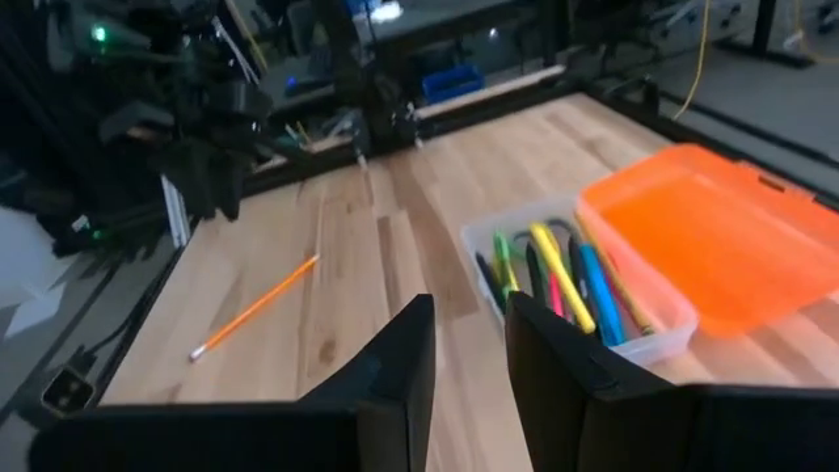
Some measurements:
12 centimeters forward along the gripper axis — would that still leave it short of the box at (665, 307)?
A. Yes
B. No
A
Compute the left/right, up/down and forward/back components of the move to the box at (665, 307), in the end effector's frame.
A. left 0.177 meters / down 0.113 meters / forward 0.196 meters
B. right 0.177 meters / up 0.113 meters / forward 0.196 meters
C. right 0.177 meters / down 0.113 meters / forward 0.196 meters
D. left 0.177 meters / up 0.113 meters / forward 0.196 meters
C
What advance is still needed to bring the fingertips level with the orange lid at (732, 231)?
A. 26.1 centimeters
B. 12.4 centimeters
A
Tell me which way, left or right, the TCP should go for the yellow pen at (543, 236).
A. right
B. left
A
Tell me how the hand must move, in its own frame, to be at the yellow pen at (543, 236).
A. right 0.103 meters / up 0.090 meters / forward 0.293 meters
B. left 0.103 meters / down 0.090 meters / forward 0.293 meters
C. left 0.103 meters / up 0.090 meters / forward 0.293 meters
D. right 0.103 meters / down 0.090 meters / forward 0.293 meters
D
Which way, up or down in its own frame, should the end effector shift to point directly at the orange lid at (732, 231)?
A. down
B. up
A
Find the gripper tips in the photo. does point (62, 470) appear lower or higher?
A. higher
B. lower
B
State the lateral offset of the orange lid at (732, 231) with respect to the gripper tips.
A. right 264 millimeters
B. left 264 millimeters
A
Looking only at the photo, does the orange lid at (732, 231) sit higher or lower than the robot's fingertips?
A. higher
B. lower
A
